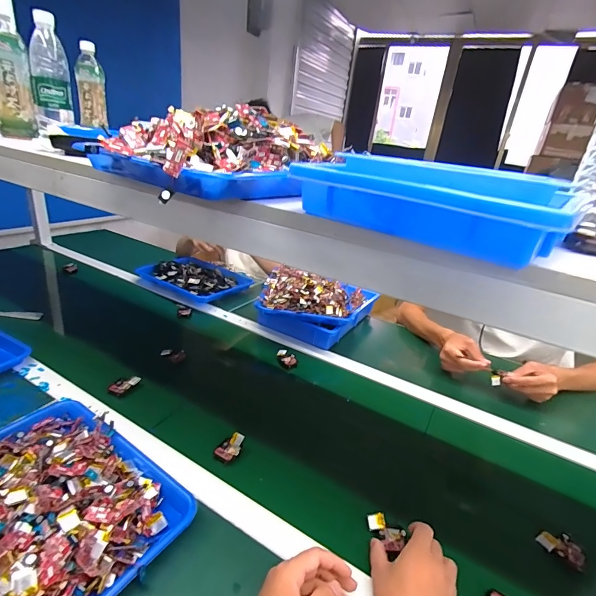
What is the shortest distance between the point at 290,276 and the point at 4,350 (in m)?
0.654

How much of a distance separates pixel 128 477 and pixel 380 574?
349 millimetres

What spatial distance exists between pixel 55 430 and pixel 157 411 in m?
0.156

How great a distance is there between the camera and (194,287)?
107.7 cm

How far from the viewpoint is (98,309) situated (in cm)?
145.2

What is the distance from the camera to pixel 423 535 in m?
0.429

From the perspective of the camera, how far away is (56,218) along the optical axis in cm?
148.5

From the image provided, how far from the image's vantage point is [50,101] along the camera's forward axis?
675mm

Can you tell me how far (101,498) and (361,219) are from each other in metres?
0.444

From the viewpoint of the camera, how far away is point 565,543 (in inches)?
19.40

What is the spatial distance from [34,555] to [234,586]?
0.218 m

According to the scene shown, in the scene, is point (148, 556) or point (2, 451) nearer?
point (148, 556)

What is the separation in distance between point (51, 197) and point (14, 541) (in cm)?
128.4

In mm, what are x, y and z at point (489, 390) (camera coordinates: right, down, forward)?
(449, 216, 841)

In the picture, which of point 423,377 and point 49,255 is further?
point 49,255

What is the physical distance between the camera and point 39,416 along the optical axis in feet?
1.890

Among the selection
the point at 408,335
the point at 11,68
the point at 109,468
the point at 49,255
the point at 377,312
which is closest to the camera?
the point at 109,468

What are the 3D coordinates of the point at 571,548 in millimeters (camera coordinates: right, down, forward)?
(369, 338, 484)

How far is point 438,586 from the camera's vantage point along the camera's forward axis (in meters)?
0.380

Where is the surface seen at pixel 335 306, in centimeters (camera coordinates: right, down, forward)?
(9.4, 2.1, 88.6)

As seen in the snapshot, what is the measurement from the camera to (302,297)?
0.902m

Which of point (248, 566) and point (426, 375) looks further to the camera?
point (426, 375)

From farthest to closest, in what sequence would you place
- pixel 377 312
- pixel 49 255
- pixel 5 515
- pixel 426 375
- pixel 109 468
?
pixel 377 312
pixel 49 255
pixel 426 375
pixel 109 468
pixel 5 515
